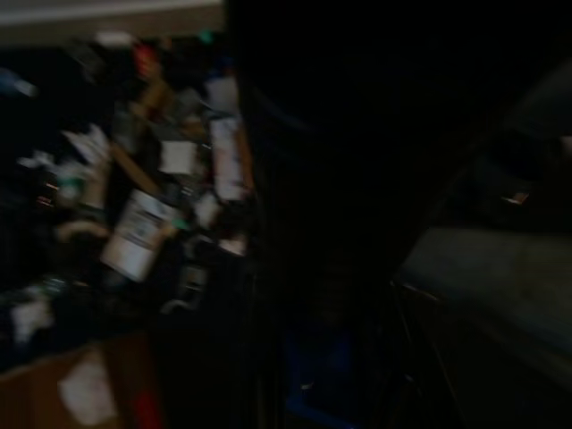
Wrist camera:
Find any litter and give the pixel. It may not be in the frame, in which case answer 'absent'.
(143, 223)
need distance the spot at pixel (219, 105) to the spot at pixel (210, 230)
Approximately 24.9 cm.
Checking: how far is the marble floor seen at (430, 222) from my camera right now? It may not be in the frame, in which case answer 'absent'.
absent
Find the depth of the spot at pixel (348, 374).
About 7.7 cm from the camera.
